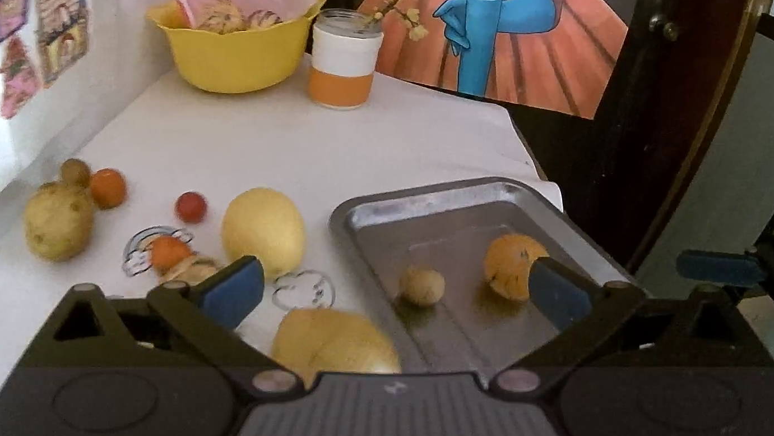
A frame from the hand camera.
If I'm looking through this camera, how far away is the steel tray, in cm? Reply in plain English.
It's about 34.3 cm away.
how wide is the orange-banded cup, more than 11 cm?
no
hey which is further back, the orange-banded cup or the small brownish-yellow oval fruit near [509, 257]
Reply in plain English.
It would be the orange-banded cup.
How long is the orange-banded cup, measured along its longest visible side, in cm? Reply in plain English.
About 11.8 cm, I think.
